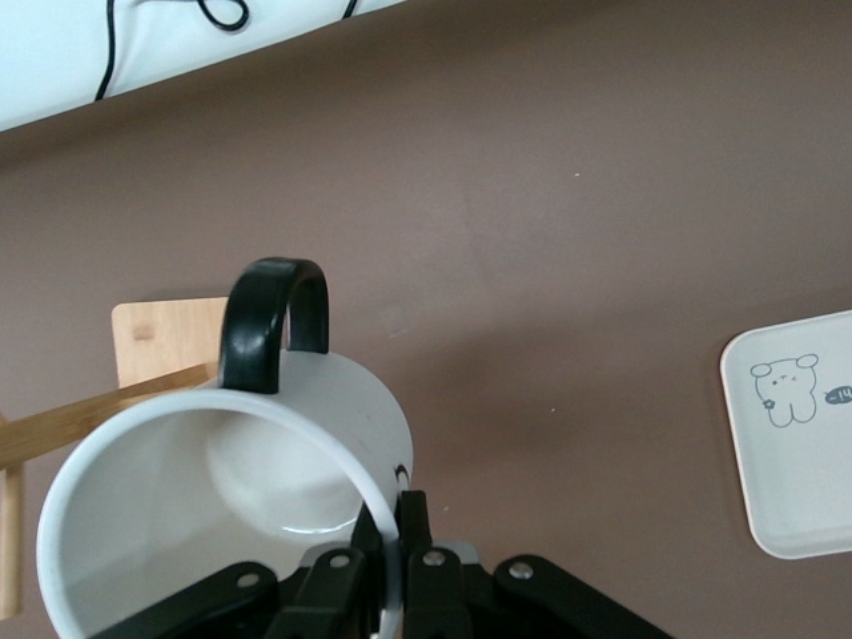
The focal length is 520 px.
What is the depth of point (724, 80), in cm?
45.6
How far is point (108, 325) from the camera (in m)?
0.527
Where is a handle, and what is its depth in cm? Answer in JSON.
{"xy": [276, 289], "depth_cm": 14.3}
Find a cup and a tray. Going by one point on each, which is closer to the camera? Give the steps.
Cup: at (256, 465), depth ≈ 20.6 cm
Tray: at (786, 372), depth ≈ 47.0 cm
Comparison: 20.6 < 47.0
Closer: cup
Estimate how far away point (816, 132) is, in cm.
45.3
